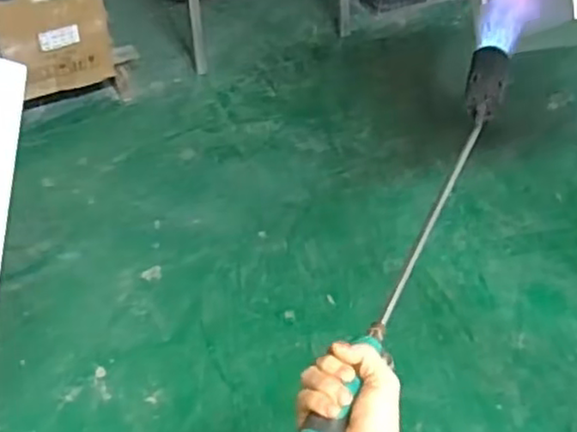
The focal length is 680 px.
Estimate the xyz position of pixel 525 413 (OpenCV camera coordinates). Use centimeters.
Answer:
(45.1, 37.6, 131.5)

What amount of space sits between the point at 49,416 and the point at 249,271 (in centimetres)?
51.7

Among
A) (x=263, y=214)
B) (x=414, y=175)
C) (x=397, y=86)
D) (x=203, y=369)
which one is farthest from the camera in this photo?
(x=397, y=86)

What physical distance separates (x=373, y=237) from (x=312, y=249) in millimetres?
165

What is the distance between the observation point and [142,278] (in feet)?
4.943

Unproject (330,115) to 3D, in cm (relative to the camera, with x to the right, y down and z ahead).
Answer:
(11.8, -28.8, 194.9)

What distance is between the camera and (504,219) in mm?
1676

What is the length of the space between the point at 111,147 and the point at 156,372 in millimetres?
715

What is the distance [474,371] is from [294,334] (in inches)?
14.66

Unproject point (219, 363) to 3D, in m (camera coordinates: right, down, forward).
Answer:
(-0.143, 0.304, 1.411)

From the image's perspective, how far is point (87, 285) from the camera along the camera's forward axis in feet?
4.904

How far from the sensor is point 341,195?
1.711m

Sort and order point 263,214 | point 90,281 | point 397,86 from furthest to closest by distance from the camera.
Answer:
point 397,86 > point 263,214 > point 90,281

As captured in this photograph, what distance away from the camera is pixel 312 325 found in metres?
1.461

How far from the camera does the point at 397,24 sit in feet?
7.169

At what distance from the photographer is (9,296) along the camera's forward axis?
1451 mm

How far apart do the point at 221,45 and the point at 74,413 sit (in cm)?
139.0

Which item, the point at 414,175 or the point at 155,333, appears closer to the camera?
the point at 155,333

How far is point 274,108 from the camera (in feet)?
6.332

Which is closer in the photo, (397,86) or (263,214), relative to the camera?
(263,214)

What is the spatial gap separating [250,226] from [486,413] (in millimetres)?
666

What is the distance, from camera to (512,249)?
1.617 meters

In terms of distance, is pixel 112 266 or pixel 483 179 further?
pixel 483 179
